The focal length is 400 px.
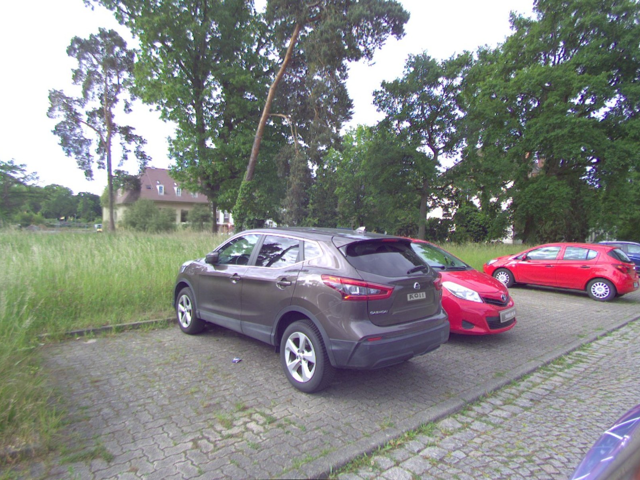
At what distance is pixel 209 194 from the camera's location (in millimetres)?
29347

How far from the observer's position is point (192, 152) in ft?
95.8

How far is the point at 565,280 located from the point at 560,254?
72 centimetres

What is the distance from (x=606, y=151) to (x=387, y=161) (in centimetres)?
2030

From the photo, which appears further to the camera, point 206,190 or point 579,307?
point 206,190

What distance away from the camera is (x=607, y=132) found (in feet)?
117

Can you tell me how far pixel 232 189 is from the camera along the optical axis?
29918mm

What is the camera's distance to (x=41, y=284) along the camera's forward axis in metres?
5.85

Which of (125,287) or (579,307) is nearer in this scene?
(125,287)

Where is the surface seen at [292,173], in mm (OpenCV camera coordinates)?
(-1909, -4284, 26618)

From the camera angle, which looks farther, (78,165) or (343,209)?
(343,209)

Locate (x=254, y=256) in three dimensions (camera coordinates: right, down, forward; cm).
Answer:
(-80, 19, 475)

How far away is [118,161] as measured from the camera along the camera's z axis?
136ft

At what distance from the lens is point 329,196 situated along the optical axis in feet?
191

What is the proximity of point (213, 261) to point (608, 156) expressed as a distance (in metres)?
43.3

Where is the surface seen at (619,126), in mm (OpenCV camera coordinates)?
(29832, -10950, 41291)

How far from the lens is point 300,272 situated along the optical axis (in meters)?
4.04

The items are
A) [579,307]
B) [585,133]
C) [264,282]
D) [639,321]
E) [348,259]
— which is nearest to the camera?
[348,259]

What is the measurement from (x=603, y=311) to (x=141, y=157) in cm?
4276

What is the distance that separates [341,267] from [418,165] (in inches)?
1168

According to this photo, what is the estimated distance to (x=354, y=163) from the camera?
55.7 meters

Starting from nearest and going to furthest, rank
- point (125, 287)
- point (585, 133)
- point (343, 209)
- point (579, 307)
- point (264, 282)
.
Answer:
point (264, 282) → point (125, 287) → point (579, 307) → point (585, 133) → point (343, 209)

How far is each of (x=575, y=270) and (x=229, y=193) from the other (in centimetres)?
2382
